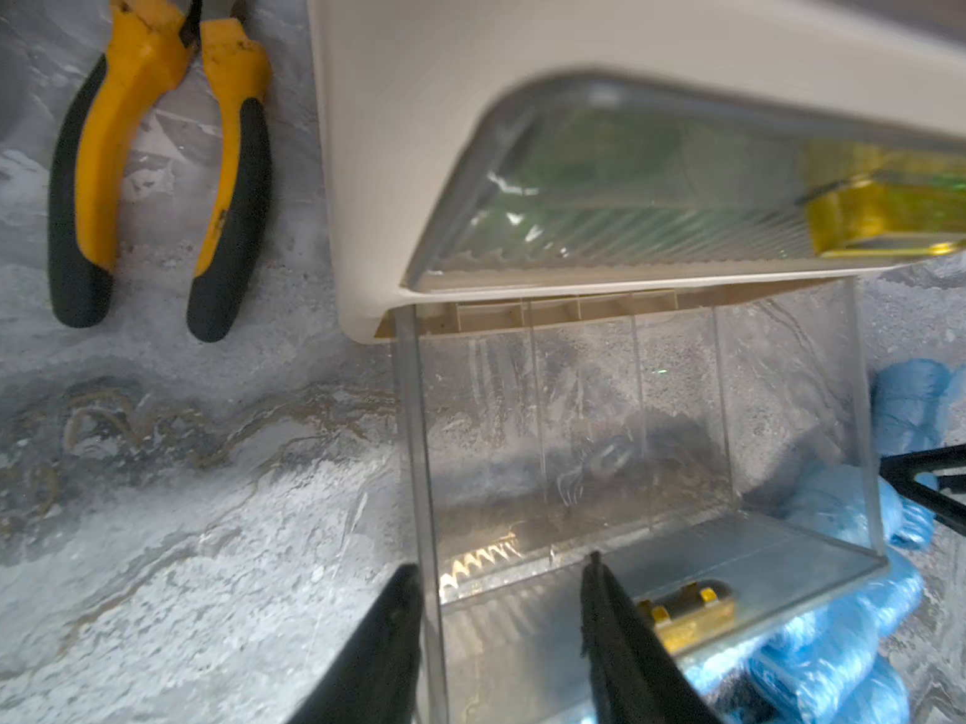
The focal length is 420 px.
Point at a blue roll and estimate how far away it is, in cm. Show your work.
Pixel: (807, 682)
Endpoints: (774, 706), (872, 613)
Apparent size = √((872 - 774)² + (706 - 613)²) = 135 px
Real size ≈ 6.7 cm
Depth = focal length × real size / apparent size = 420 × 6.7 / 135 = 20.8 cm
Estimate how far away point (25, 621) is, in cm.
12.6
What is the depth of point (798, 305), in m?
0.272
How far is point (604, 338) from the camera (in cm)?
21.3
